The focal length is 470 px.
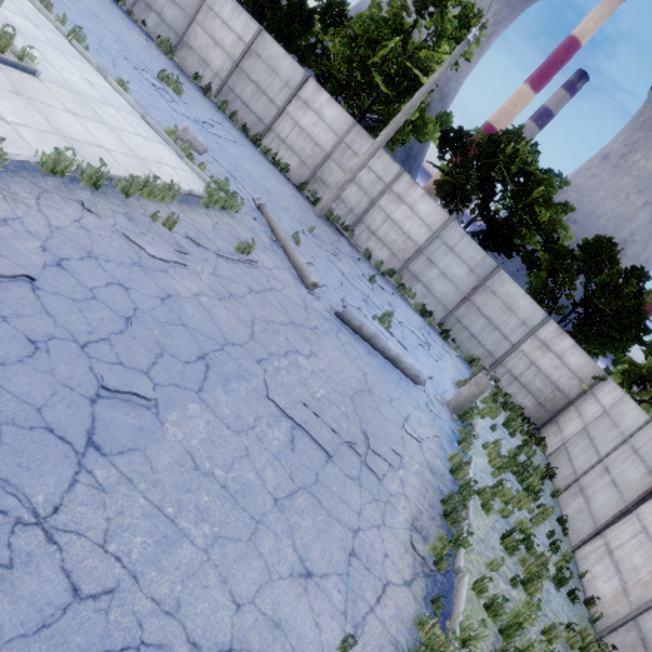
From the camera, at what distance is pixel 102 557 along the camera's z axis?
394cm

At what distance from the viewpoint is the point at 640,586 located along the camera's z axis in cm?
900

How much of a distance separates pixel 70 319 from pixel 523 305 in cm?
1754

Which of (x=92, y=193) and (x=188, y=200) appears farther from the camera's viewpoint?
(x=188, y=200)

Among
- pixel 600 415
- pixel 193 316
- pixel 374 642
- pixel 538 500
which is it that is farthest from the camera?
pixel 600 415

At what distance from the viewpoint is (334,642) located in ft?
15.7

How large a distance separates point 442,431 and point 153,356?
7641mm

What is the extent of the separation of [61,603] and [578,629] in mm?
9222

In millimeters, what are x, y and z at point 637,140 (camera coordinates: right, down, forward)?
(52310, -31142, 75037)

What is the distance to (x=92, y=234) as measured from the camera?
7293mm

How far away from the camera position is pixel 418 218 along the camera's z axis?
66.0ft

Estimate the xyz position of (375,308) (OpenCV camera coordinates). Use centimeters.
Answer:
(167, -55, 1533)

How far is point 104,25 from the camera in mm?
17671

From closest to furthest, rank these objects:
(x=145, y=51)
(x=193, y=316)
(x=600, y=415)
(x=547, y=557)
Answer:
(x=193, y=316), (x=547, y=557), (x=600, y=415), (x=145, y=51)

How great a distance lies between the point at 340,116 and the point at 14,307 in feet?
59.4

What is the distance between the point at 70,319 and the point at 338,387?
490 cm

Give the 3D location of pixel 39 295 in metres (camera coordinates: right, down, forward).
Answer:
(-3.17, -0.34, 5.65)

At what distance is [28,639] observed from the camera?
3256 mm

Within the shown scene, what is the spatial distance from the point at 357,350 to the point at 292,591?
7.02 meters

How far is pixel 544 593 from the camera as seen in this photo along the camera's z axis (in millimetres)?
8810

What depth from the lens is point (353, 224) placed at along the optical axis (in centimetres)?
2103

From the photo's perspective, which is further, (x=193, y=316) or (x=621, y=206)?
(x=621, y=206)

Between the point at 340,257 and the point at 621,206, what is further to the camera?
the point at 621,206
